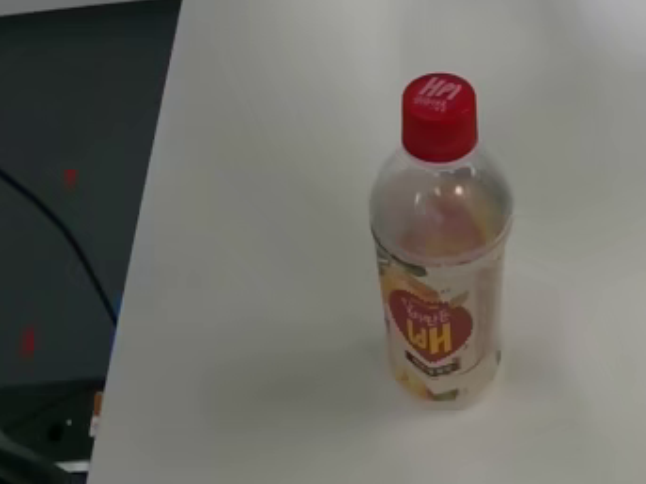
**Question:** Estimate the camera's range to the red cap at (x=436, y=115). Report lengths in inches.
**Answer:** 11.3 in.

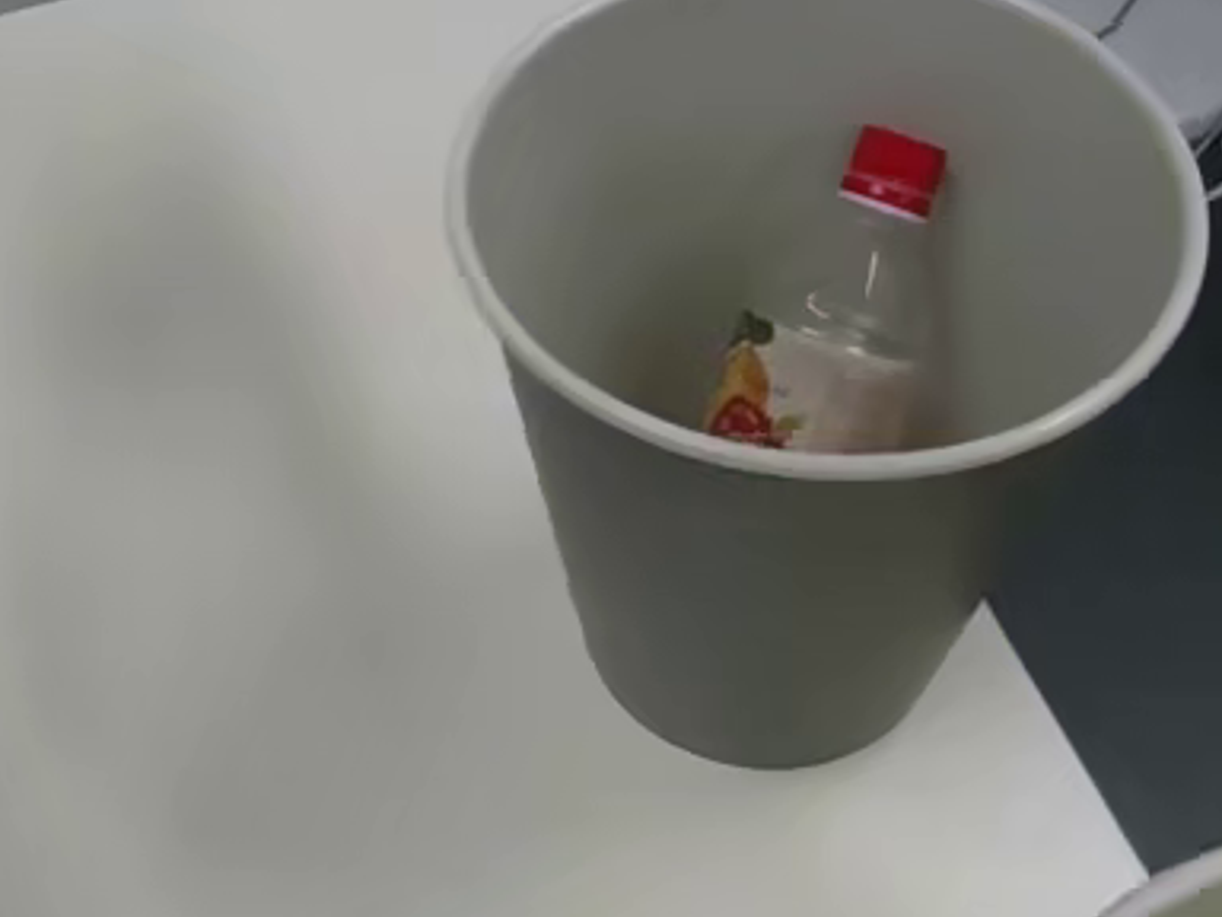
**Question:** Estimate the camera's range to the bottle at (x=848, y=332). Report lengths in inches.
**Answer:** 16.9 in.

